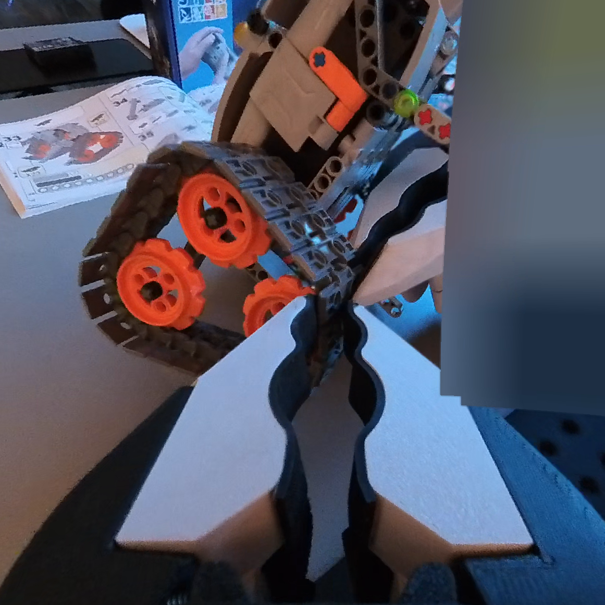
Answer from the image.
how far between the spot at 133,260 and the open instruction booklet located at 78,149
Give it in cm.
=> 27.3
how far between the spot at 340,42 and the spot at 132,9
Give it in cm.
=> 276.3
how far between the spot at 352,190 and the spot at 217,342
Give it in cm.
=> 8.9
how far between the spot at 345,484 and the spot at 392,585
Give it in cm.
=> 5.4
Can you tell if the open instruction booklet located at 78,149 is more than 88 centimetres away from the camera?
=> No.
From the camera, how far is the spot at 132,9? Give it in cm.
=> 239.9
